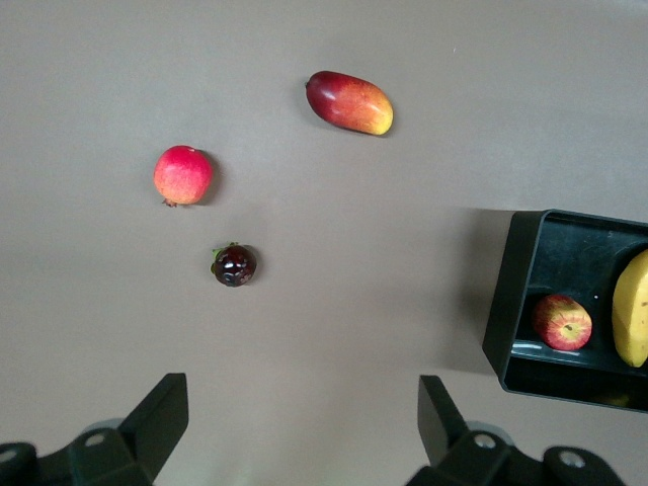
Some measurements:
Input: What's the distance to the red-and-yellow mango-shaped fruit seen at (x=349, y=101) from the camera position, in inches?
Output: Depth: 19.5 inches.
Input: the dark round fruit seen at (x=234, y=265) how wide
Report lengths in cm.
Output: Around 5.8 centimetres, I'd say.
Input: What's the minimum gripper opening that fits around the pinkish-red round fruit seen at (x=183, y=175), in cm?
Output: About 7.6 centimetres.
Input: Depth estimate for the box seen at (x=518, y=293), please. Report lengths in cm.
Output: Roughly 49.7 centimetres from the viewpoint.
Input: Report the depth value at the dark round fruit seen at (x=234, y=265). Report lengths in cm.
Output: The depth is 54.8 centimetres.
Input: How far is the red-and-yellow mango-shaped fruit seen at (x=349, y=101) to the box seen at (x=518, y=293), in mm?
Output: Just about 325 millimetres.
